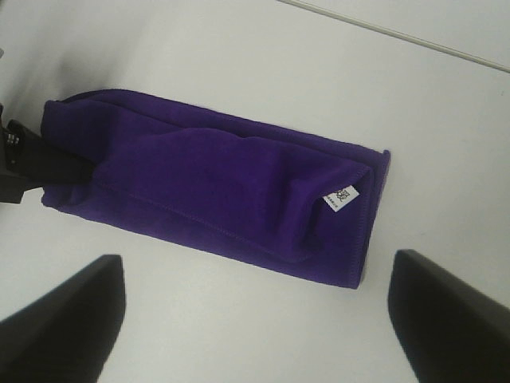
side shift to align with the towel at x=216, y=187 - left by 2.9 centimeters
the towel forward separation from the jaw tips along the approach axis - 22.0 centimeters
